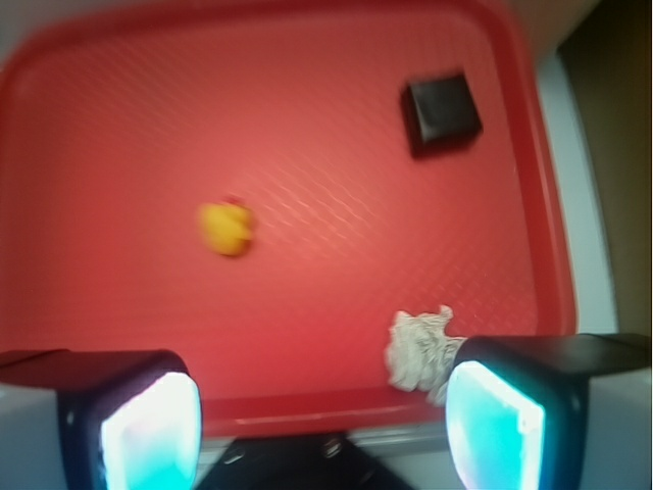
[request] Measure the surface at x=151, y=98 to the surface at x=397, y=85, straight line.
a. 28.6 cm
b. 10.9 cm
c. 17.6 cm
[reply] c.
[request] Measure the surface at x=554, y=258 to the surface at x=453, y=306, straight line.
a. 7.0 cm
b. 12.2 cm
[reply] a.
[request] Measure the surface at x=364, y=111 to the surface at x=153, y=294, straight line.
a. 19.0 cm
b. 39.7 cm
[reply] a.
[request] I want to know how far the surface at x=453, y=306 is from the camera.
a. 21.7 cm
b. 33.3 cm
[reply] a.
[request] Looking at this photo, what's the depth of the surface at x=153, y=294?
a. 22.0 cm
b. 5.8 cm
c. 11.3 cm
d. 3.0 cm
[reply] a.
